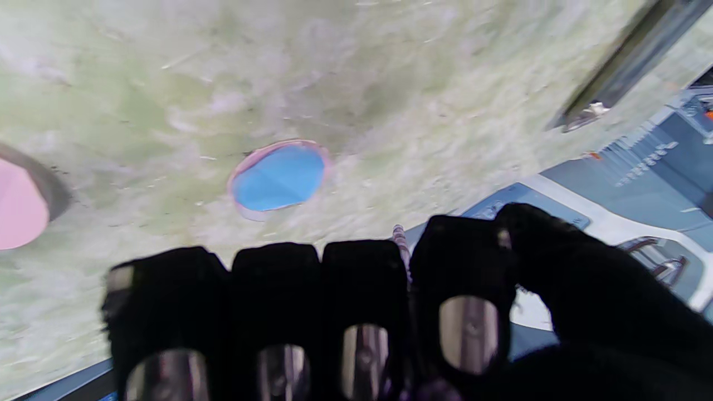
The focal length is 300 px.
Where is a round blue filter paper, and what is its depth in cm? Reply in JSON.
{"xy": [281, 181], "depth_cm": 25.8}
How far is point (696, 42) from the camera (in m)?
0.489
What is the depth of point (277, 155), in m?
0.232
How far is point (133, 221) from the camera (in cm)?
21.7
